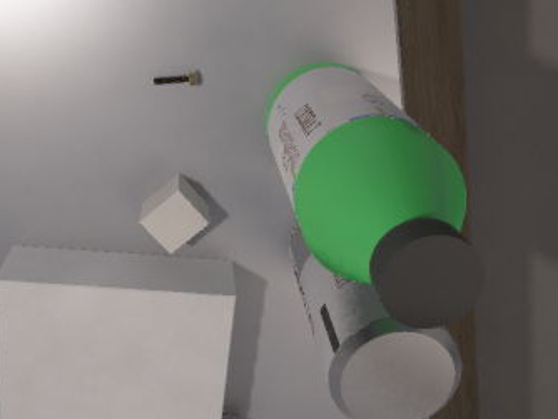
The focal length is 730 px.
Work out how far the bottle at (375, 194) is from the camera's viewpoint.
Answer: 23.4 centimeters
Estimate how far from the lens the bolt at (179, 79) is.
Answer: 36.4 centimeters
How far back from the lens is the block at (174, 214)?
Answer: 36.6 centimeters
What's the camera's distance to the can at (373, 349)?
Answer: 28.1 centimeters
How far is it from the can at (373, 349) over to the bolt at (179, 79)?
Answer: 16.8 centimeters
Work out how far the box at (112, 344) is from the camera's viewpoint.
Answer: 37.0 centimeters
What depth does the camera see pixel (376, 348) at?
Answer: 28.1 centimeters
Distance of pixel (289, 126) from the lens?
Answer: 31.5 centimeters
